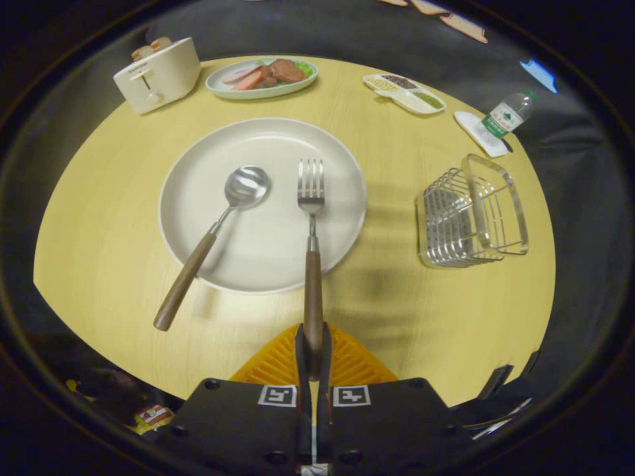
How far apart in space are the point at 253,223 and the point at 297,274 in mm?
76

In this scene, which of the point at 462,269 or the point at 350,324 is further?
the point at 462,269

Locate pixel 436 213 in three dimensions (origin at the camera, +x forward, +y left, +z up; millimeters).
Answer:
(199, -123, 30)

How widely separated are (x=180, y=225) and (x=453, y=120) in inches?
21.21

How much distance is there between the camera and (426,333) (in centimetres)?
20.3

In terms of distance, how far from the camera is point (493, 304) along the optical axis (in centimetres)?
22.1

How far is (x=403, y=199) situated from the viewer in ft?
0.815

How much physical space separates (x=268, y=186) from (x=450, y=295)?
260 millimetres

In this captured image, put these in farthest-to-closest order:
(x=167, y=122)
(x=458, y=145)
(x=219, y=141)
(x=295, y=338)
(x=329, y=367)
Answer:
(x=458, y=145) → (x=167, y=122) → (x=219, y=141) → (x=295, y=338) → (x=329, y=367)

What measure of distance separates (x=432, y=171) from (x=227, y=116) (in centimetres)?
32.4

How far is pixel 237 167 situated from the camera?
0.753 ft

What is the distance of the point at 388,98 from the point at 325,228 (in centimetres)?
34.5

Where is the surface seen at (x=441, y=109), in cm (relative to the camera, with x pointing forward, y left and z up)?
(31.9, -25.9, 31.4)

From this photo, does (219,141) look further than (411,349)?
Yes

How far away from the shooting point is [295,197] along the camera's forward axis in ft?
0.748

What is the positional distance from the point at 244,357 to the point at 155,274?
0.471ft

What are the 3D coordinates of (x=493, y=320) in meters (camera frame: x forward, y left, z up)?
(0.214, -0.258, -0.134)

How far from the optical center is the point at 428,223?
21.1 cm

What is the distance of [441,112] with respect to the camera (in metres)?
0.336

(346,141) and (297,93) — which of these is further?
(297,93)

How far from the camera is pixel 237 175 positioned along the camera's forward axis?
0.699 ft

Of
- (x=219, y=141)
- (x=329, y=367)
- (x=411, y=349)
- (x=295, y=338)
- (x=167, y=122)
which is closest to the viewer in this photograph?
(x=329, y=367)

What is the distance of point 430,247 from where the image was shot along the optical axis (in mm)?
201
